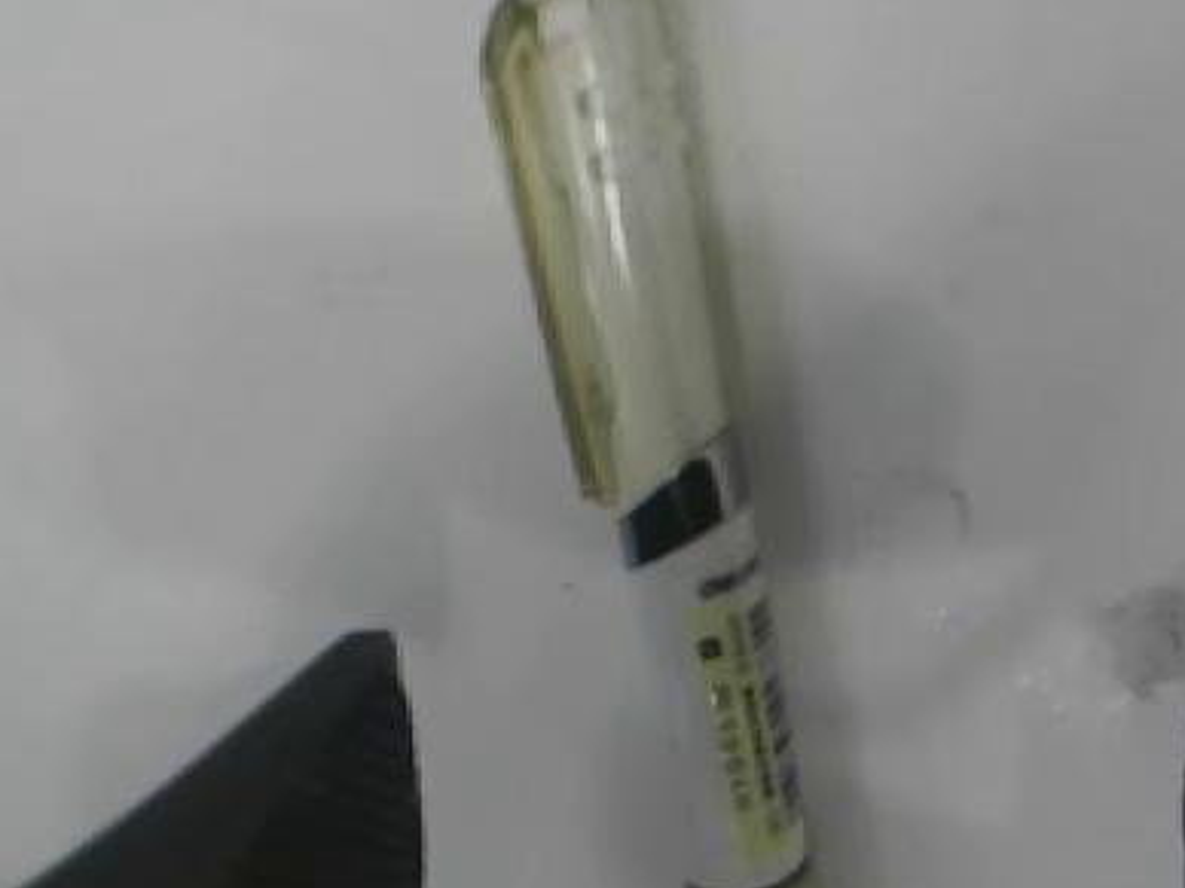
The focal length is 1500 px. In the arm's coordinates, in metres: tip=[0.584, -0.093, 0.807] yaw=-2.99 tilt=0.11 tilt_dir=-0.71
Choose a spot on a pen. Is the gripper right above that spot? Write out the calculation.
Pen: pixel (581, 93)
Going straight down, the gripper lands at: (803, 571)
Error right in the image ~ -0.018 m
Error up in the image ~ 0.044 m
Image right, in the arm's axes = (cos(yaw), sin(yaw)) = (cos(-2.99), sin(-2.99)) = (-0.989, -0.151)
Image up, in the arm's axes = (-sin(yaw), cos(yaw)) = (0.151, -0.989)
Move = error right * image right + error up * image up = -0.018 * (-0.989, -0.151) + 0.044 * (0.151, -0.989) = (0.024, -0.041) m
Target = tip + move = (0.584, -0.093) + (0.024, -0.041) = (0.608, -0.134) m
Length of the move = sqrt(0.024**2 + (-0.041)**2) = 0.048 m
Lined up (within 0.02 m)? 0.048 >= 0.02, so no
